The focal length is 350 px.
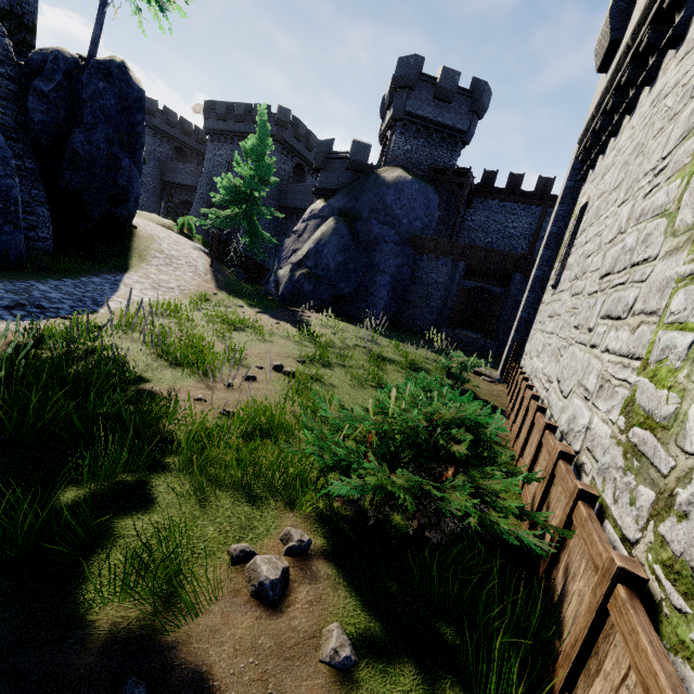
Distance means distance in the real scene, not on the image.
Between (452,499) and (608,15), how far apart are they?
41.3 ft

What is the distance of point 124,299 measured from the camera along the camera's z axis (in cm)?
1105

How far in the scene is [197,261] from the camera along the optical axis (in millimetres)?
18938

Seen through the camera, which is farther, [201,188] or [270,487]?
[201,188]

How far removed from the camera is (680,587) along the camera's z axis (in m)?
1.83

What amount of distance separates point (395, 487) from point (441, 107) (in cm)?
2830

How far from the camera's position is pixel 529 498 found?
459 centimetres

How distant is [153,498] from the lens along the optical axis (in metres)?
3.22

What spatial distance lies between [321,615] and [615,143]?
35.1ft

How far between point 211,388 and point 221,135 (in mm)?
43542

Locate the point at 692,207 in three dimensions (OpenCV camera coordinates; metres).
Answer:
(3.18, -1.28, 3.20)

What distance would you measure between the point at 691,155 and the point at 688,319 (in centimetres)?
229

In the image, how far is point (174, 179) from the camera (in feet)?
153

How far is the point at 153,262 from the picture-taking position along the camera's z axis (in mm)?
16797

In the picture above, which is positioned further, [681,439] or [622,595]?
[681,439]

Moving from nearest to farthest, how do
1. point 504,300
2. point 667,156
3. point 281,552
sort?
1. point 281,552
2. point 667,156
3. point 504,300

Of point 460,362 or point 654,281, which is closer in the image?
point 654,281

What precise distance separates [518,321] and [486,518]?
10981mm

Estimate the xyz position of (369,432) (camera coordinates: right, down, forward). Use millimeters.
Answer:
(257, 983, 4008)

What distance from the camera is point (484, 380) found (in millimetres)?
11898

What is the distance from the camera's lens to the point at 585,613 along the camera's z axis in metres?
2.24

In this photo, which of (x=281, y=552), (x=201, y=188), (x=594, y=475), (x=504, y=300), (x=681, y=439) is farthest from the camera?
(x=201, y=188)

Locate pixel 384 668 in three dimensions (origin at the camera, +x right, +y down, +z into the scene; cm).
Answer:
(25, 212, 228)
